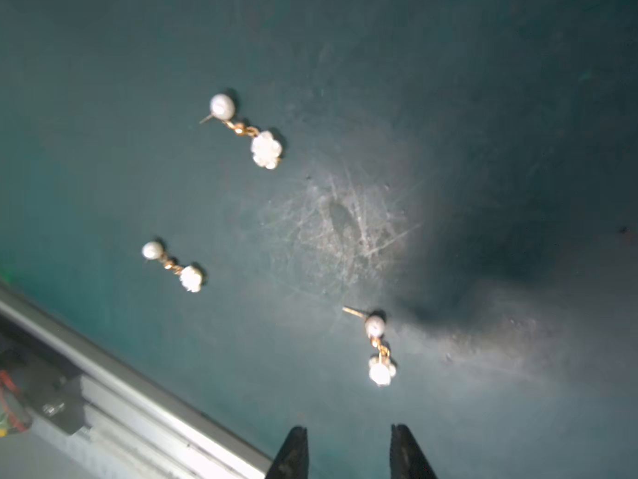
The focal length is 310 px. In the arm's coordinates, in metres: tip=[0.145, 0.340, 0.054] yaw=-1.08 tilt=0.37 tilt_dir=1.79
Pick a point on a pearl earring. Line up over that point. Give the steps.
Pearl earring: at (382, 366)
Spot straight below the gripper: (377, 361)
Error right in the image ≈ 0.002 m
Error up in the image ≈ -0.001 m
Image right, in the arm's axes = (cos(yaw), sin(yaw)) = (cos(-1.08), sin(-1.08)) = (0.471, -0.882)
Image up, in the arm's axes = (-sin(yaw), cos(yaw)) = (0.882, 0.471)
Move = error right × image right + error up × image up = 0.002 × (0.471, -0.882) + (-0.001) × (0.882, 0.471) = (0.000, -0.002) m
Target = tip + move = (0.145, 0.340) + (0.000, -0.002) = (0.145, 0.338) m
Distance to move = √(0.000² + (-0.002)²) = 0.002 m
Lined up before the move (within 0.02 m)? 0.002 < 0.02, so yes
